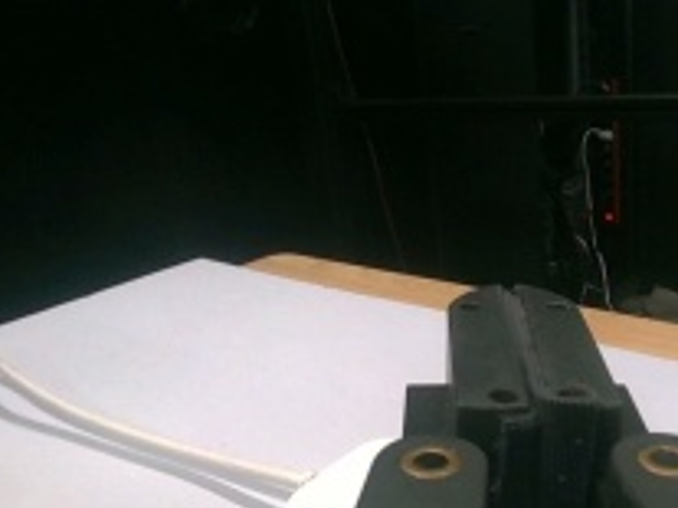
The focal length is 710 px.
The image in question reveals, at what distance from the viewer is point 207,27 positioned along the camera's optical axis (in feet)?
3.35

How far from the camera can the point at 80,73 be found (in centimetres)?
90.7

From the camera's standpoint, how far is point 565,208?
1978 millimetres

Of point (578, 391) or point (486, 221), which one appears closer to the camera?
point (578, 391)

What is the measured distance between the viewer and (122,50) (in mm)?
940

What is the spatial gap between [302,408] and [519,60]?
105.2cm

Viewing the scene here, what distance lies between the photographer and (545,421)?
0.07 m

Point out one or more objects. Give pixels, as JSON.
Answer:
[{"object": "strip", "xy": [335, 506]}]

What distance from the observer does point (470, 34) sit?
4.426 feet

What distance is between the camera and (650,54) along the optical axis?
1594mm

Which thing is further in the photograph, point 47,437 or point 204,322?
point 204,322

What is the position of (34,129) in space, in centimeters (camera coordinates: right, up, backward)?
(-34.3, 14.0, -87.5)

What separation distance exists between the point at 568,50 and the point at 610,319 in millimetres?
1292

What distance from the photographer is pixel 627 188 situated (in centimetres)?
196.0

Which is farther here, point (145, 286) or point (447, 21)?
point (447, 21)

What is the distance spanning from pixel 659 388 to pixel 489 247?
133.2cm

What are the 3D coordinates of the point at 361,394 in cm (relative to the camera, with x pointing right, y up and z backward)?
(1.5, -8.6, -43.2)

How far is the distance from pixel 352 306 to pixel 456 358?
499mm
